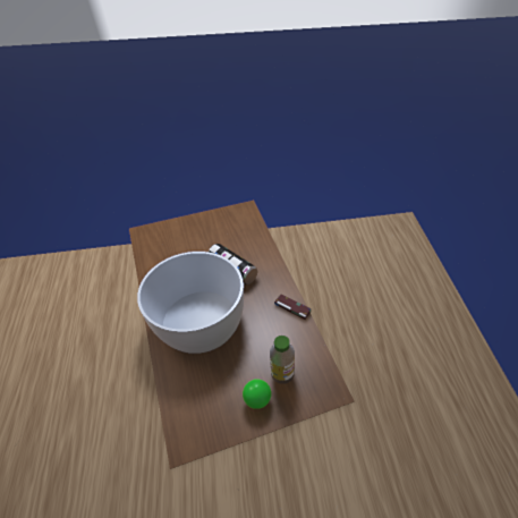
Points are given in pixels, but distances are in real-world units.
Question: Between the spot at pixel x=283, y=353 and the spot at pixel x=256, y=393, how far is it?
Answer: 3.7 inches.

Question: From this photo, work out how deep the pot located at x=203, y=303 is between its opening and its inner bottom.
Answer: 4.5 inches.

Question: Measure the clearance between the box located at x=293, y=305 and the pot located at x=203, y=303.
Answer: 3.2 inches.

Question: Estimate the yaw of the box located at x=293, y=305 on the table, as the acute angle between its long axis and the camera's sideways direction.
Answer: 35 degrees.

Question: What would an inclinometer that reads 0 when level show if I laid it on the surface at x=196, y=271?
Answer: 81 degrees.

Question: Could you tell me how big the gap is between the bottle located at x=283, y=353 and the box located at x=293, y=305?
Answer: 4.8 inches.

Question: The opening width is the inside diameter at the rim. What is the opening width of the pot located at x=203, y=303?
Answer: 8.2 inches.

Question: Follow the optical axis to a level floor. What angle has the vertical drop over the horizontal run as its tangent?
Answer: 46 degrees.

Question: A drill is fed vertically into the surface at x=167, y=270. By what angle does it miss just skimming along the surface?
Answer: 3 degrees.

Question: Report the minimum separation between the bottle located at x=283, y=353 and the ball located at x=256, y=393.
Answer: 1.0 inches.

